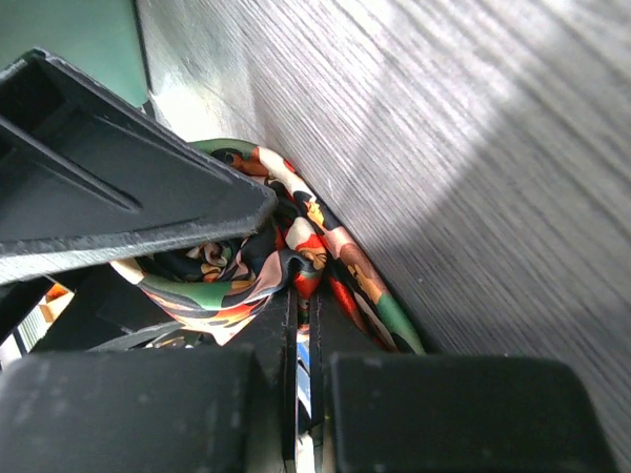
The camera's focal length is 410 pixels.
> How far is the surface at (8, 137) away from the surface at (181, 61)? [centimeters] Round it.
Roughly 9cm.
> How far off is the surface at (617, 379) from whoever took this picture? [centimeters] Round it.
Roughly 5cm.
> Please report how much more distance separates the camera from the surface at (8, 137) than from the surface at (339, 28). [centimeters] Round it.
Roughly 5cm.
